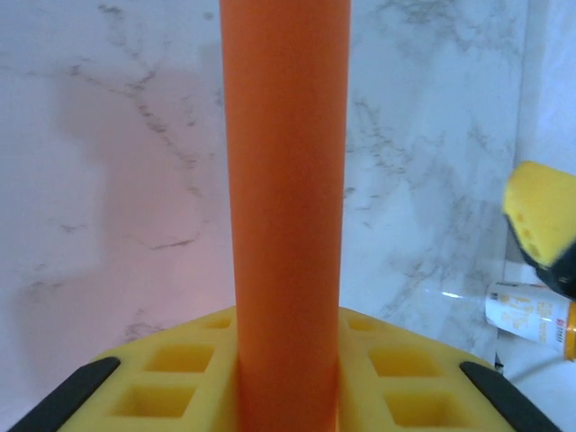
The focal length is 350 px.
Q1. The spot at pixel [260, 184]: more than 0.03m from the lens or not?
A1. yep

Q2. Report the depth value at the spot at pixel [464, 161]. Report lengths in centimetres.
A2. 37.1

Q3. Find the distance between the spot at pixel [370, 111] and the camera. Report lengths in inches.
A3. 9.2

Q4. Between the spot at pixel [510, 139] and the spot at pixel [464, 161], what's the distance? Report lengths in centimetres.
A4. 18.2

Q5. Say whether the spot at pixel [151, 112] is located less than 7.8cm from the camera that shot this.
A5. nope

